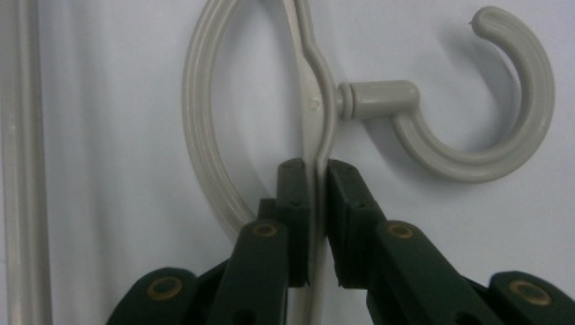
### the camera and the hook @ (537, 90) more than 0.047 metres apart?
Yes.

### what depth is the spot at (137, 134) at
0.114 metres.

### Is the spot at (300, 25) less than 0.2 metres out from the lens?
Yes.

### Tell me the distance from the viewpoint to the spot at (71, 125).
0.113 metres.

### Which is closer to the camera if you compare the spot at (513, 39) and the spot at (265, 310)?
The spot at (265, 310).

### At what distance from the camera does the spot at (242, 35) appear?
0.116 metres.

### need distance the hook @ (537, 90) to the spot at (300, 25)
0.081 metres.

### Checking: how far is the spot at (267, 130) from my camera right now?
0.116 metres.

